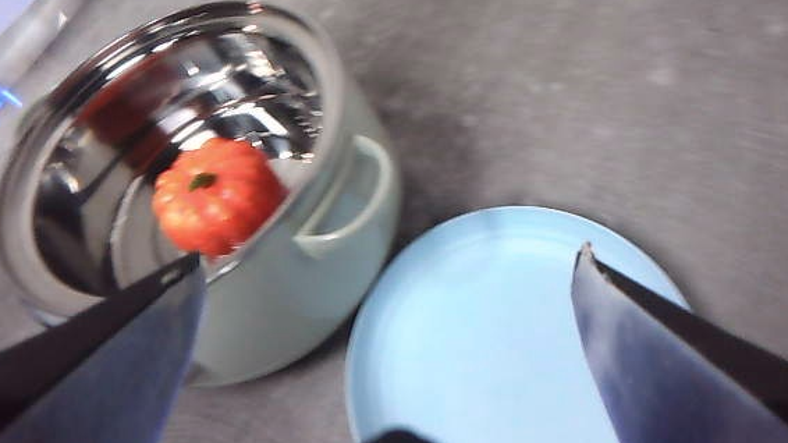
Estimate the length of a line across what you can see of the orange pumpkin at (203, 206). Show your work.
Real span ≈ 7.8 cm
Endpoints: (171, 239), (259, 150)
Span in pixels = sqrt((259 - 171)^2 + (239 - 150)^2) = 125 px
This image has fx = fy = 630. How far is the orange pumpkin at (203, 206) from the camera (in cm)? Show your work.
Distance = focal length * real span / span in pixels = 630 * 7.8 / 125 = 39.3 cm
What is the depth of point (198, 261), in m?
0.13
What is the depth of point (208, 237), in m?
0.38
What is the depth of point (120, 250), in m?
0.46
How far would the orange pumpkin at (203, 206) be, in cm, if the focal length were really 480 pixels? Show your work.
Distance = focal length * real span / span in pixels = 480 * 7.8 / 125 = 30.0 cm
